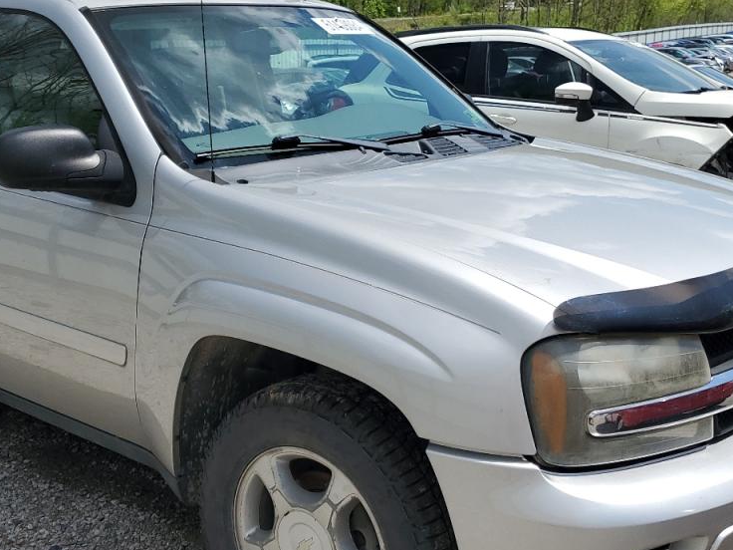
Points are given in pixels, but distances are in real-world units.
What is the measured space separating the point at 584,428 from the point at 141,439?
1.45 metres

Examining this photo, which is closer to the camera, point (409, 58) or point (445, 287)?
point (445, 287)

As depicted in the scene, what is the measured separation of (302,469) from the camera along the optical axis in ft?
8.68

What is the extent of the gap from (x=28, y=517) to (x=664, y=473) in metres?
2.36

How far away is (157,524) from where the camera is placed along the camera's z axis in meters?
3.58

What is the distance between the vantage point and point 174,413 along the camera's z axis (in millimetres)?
2867

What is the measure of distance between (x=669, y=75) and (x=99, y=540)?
26.0 ft

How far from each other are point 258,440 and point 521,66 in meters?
7.18

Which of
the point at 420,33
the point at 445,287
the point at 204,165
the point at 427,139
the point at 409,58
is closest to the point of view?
the point at 445,287

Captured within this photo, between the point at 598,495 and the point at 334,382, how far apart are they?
0.69 metres

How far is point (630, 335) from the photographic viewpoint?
2261 millimetres

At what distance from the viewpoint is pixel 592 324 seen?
7.25 feet

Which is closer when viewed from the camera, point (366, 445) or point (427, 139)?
point (366, 445)

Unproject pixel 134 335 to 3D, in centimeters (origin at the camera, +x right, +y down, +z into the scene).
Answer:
(-67, 17, 290)

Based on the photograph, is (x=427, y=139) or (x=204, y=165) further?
(x=427, y=139)

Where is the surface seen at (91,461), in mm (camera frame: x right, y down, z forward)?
(-1132, 768, 4099)

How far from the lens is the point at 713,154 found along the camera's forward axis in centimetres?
864

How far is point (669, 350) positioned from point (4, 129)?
2.26m

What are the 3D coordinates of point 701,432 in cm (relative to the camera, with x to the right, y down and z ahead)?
(75, 36, 235)

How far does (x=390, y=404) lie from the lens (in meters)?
2.45

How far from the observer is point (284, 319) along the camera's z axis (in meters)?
2.48

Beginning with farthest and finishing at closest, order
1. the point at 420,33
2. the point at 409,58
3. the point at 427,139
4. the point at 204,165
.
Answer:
the point at 420,33, the point at 409,58, the point at 427,139, the point at 204,165

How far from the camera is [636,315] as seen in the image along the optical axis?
2.25 metres
